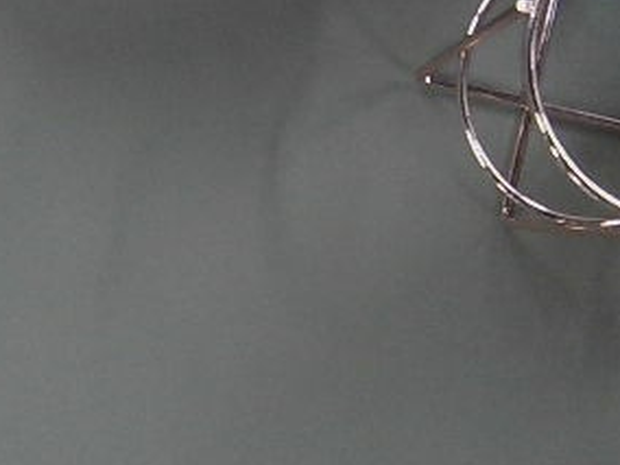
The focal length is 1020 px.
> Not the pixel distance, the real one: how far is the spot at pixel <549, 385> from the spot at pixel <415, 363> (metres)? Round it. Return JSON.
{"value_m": 0.05}
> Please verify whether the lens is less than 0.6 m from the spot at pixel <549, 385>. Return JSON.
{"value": true}
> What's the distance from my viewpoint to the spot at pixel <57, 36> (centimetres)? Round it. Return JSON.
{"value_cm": 36}
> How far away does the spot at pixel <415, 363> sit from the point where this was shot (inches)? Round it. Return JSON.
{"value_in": 15}
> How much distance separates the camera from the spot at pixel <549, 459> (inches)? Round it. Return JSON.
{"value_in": 15}
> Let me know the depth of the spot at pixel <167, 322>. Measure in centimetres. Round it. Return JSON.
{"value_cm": 36}
